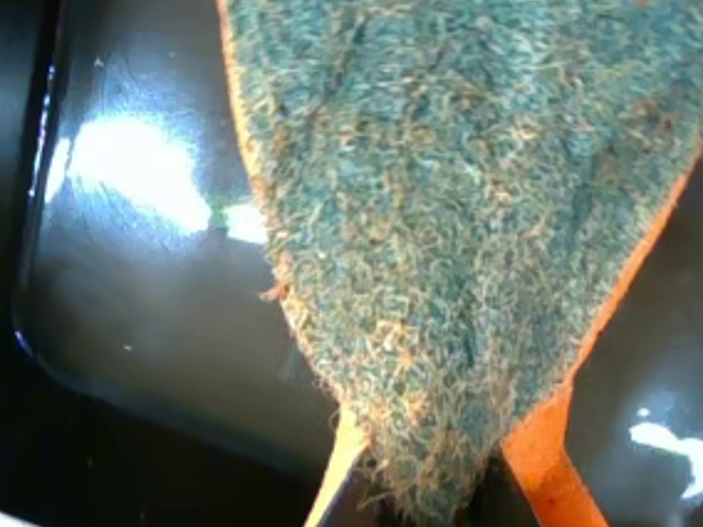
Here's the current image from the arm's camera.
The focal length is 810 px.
The distance from the camera to the spot at pixel (575, 233) comes out to 83 mm.
When the spot at pixel (360, 43) and the spot at pixel (642, 471) are compared by camera distance, the farther is the spot at pixel (642, 471).
The picture puts the spot at pixel (162, 58) at a depth of 153 mm.
The depth at the spot at pixel (58, 303) is 185 mm.
The range from the camera to the spot at pixel (16, 124) is 155 mm.
The actual distance between the spot at pixel (501, 87) and the spot at pixel (642, 471) is close to 126 mm.
The range from the camera to the spot at pixel (501, 87) is 81 mm.
The vector from the spot at pixel (162, 58) to the spot at pixel (575, 233) has a length of 98 mm.
